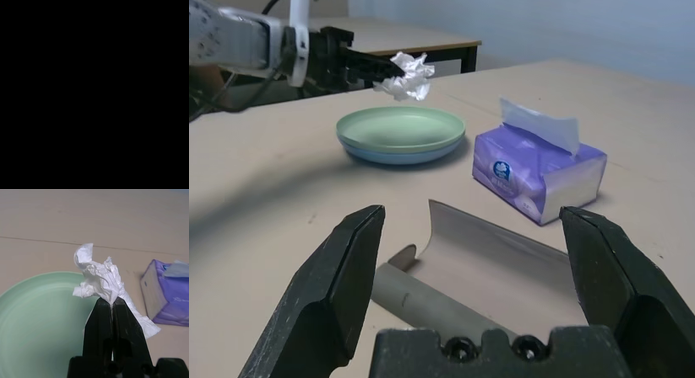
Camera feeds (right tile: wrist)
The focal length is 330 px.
Of the light-blue plate seen at (392, 152) and point (252, 297), the camera is closer to point (252, 297).
Looking through the camera, point (452, 158) is about 472mm away.
Between point (468, 57) and the light-blue plate seen at (392, 152), the distance is 1269mm.
The distance between the lens and point (556, 65) is 1104mm.
Along the optical axis, point (468, 57) is offset behind point (672, 239) by 1196mm.
From the viewpoint of this photo, point (229, 275) is 268mm away.
Measured from the camera, point (477, 110) is 659mm away.
